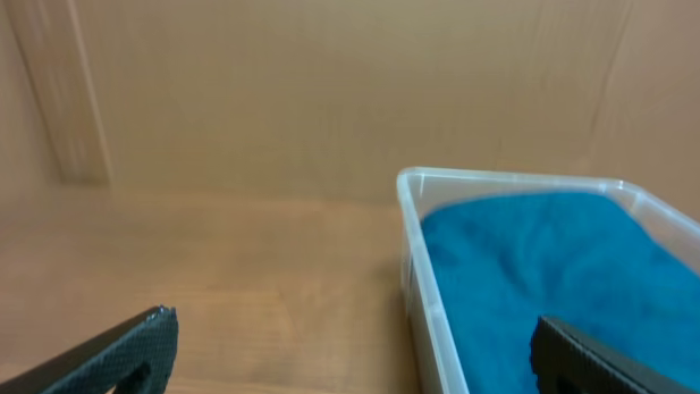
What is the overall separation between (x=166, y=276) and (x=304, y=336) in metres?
0.196

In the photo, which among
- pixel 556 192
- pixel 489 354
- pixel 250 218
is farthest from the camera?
pixel 250 218

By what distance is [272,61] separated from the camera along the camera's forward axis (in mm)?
570

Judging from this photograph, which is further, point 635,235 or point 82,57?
point 82,57

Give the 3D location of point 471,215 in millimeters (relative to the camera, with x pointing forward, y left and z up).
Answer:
(359, -119, -18)

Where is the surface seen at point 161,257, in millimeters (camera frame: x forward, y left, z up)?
(479, 245, -78)

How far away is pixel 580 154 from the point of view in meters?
0.617

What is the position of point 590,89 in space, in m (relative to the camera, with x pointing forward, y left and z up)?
(0.575, -0.381, 0.171)

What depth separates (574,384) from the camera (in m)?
0.077

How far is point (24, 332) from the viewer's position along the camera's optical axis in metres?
0.356

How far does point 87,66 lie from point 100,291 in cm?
38.6

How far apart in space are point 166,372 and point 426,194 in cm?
35.9

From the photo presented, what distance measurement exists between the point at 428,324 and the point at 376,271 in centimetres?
25.0

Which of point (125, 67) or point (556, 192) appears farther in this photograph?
point (125, 67)

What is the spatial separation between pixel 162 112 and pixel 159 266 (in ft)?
0.927

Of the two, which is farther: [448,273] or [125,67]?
[125,67]

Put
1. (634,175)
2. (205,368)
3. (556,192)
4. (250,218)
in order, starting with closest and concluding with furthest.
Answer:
(205,368)
(556,192)
(250,218)
(634,175)

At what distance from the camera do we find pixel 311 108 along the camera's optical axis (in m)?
0.597

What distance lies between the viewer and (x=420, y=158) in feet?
2.051

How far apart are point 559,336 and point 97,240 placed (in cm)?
58.2

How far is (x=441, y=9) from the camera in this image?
0.534m

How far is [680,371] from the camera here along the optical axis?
0.666 feet

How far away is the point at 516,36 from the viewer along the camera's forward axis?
1.796 ft
